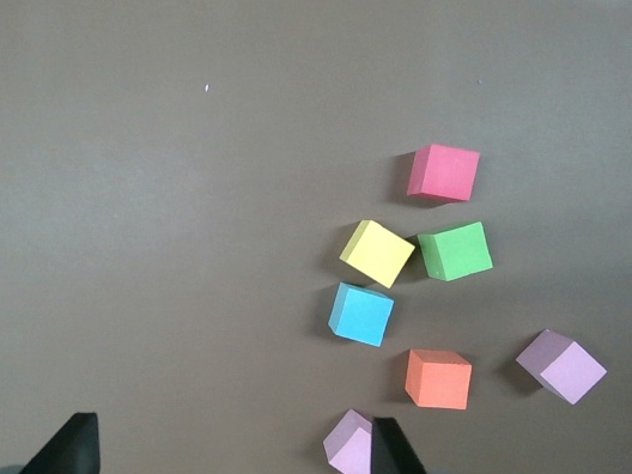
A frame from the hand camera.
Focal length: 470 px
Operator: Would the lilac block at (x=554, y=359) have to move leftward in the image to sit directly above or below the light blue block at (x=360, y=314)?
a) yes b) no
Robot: a
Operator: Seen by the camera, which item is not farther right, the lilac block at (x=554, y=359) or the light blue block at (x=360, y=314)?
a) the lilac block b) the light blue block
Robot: b
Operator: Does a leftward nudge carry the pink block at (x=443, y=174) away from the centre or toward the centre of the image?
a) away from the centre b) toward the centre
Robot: b
